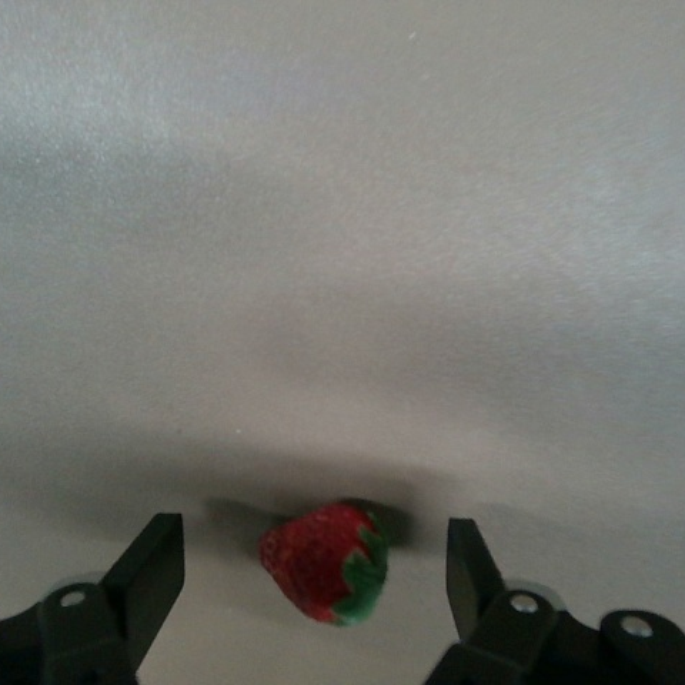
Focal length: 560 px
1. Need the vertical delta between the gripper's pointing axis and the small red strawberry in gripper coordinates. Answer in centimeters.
0.9 centimetres up
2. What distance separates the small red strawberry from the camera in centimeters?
14.5 centimetres
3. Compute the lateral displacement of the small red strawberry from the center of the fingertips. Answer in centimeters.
0.4 centimetres to the right
